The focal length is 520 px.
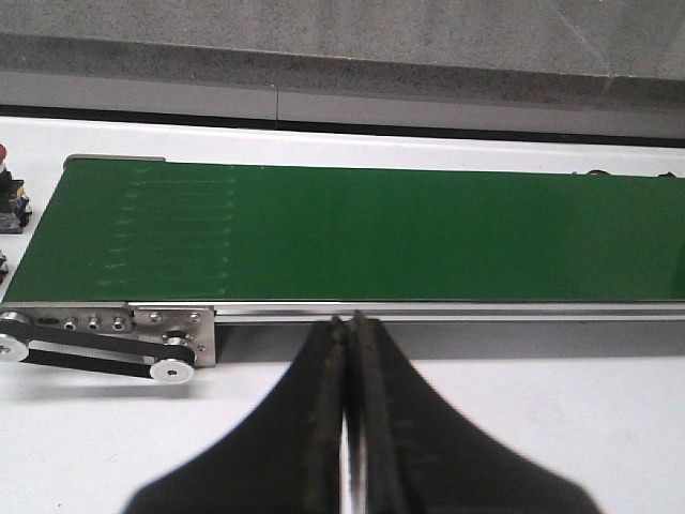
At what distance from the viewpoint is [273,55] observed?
550 mm

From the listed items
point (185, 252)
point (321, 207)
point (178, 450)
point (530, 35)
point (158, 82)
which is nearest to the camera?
point (178, 450)

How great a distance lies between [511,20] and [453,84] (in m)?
0.175

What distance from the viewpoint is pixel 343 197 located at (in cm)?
43.1

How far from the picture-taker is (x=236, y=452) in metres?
0.065

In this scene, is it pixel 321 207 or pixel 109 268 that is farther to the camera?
pixel 321 207

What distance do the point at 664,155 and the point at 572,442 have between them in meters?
0.448

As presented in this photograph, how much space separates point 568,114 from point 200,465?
66.3 centimetres

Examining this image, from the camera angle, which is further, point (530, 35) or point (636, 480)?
point (530, 35)

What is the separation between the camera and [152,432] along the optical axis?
34.7 cm

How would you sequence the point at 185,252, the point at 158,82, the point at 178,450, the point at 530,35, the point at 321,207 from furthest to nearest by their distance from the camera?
the point at 530,35 > the point at 158,82 > the point at 321,207 > the point at 185,252 > the point at 178,450

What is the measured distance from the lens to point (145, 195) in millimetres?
409

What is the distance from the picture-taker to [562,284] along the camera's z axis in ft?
1.262

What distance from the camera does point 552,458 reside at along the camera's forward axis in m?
0.363

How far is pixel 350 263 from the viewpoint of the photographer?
37.8 centimetres

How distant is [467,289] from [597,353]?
5.71 inches

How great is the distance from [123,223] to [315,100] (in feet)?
0.943

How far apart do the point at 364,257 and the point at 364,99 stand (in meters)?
0.275

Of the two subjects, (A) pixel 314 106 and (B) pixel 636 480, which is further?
(A) pixel 314 106

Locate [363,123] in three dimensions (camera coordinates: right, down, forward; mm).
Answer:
(24, -131, 627)

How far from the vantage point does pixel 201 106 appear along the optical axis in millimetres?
596

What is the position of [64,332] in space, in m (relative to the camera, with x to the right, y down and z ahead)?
(-0.169, 0.060, 0.321)

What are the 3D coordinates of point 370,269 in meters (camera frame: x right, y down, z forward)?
(0.020, 0.026, 0.377)
